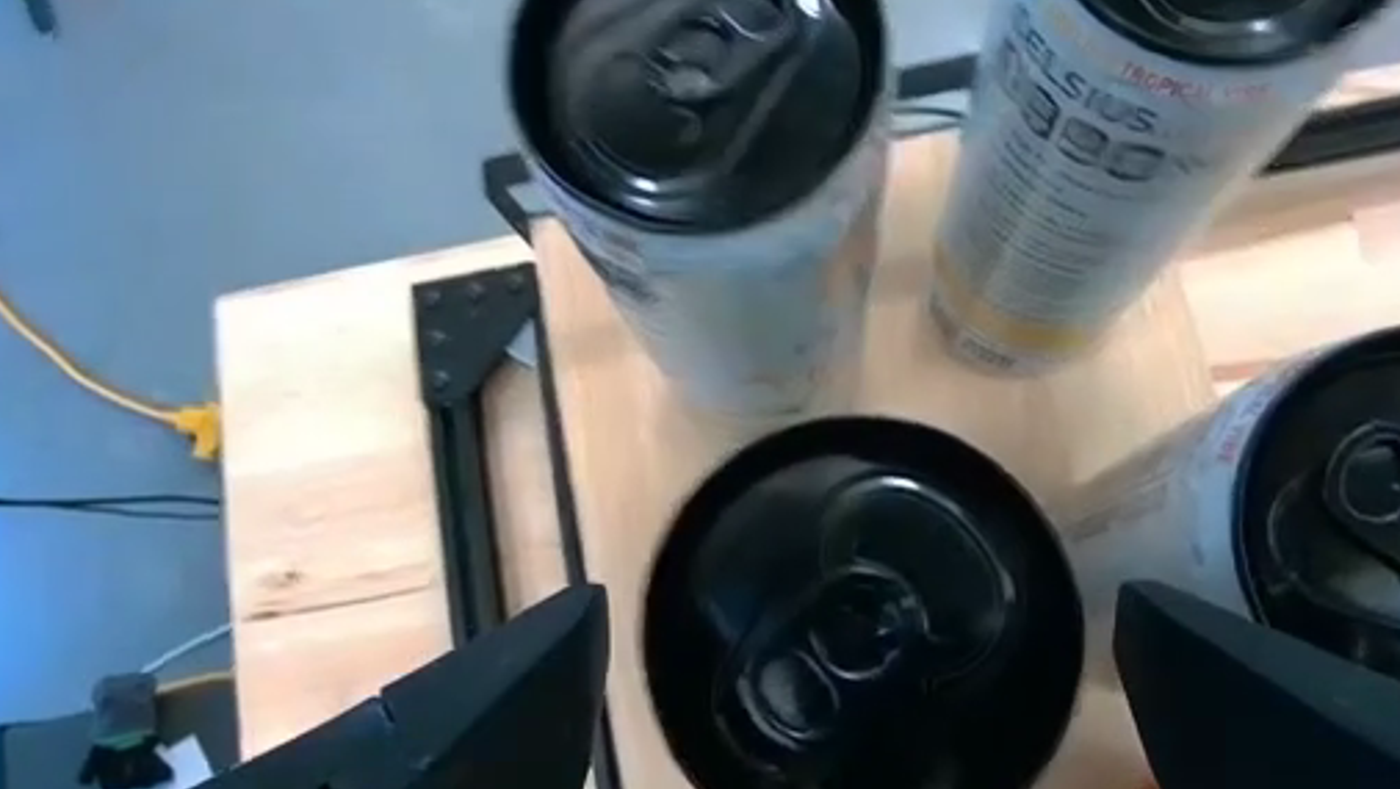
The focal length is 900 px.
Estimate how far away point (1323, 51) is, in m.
0.121
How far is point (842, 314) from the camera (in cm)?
17.7
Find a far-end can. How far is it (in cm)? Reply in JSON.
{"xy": [701, 78], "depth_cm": 12.4}
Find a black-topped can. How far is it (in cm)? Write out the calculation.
Position in the image: (867, 618)
Opposite edges: (643, 640), (1083, 640)
Size in pixels = 1083 - 643 = 440 px
Physical size ≈ 5.4 cm
Distance from the camera = focal length × physical size / size in pixels = 900 × 5.4 / 440 = 11.0 cm
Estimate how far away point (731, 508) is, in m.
0.117
